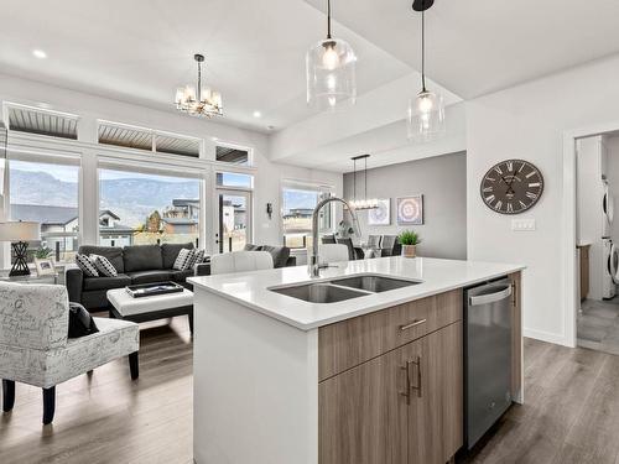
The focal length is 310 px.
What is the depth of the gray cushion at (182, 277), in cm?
487.9
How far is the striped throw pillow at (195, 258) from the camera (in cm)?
525.8
